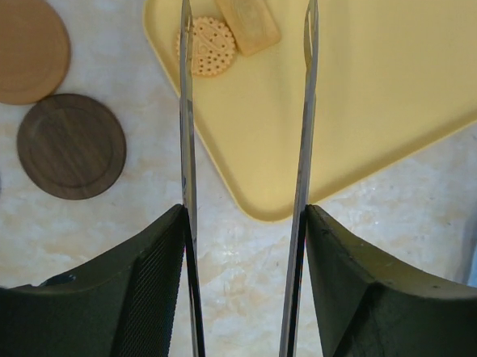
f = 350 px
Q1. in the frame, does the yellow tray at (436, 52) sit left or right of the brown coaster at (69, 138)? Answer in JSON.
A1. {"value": "right"}

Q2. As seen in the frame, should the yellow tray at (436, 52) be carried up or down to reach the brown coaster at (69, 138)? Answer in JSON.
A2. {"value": "down"}

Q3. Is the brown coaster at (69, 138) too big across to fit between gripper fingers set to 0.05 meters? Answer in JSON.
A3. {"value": true}

